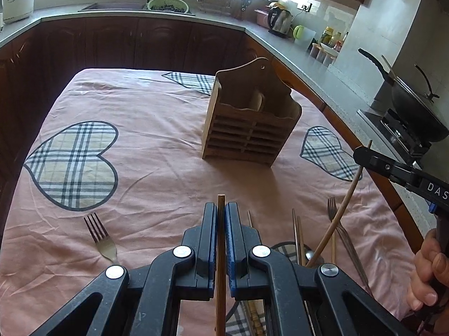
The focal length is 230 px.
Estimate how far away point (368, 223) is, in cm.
39.2
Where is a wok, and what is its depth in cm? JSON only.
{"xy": [404, 94], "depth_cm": 64.4}
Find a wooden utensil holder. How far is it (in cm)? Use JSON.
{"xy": [252, 116], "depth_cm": 38.2}
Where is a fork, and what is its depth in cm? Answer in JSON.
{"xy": [106, 246], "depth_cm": 26.5}
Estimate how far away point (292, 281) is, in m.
0.061
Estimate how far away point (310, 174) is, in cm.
48.4
